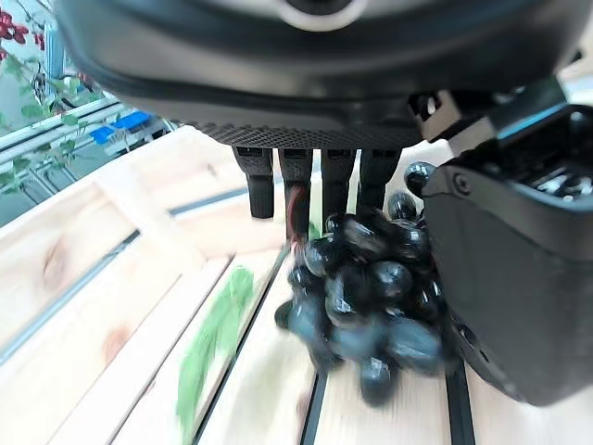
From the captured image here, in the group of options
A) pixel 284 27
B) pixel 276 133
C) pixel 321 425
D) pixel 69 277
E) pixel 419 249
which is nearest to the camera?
pixel 284 27

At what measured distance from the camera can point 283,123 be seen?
0.212ft

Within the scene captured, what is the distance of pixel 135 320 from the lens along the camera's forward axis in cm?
28.8

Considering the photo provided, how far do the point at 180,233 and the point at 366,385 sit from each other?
266 millimetres

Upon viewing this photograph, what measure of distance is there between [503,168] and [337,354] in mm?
105

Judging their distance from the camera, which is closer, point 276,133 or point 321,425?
point 276,133

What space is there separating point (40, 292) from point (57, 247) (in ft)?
0.14

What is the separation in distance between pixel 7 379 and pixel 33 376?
1.6 centimetres

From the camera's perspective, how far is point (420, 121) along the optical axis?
0.06 metres

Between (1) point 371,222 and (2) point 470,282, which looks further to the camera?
(1) point 371,222

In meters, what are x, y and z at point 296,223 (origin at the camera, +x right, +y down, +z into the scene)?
(-0.007, -0.004, 0.152)

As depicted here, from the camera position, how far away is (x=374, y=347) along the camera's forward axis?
115 mm

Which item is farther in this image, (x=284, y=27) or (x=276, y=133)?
(x=276, y=133)

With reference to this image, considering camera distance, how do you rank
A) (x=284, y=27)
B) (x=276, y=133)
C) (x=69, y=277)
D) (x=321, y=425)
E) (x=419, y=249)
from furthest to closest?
1. (x=69, y=277)
2. (x=321, y=425)
3. (x=419, y=249)
4. (x=276, y=133)
5. (x=284, y=27)

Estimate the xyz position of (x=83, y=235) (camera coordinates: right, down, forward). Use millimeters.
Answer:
(-218, 5, 273)

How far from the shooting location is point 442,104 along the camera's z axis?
0.182 ft

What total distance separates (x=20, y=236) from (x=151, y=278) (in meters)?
0.11

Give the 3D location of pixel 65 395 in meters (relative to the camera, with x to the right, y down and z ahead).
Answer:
(-0.200, 0.135, 0.229)

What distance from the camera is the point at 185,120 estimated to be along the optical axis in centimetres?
6.5

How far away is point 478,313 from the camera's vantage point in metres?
0.08

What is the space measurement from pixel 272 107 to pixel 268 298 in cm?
21.7

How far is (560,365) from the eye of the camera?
63mm

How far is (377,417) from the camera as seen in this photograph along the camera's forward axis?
145mm
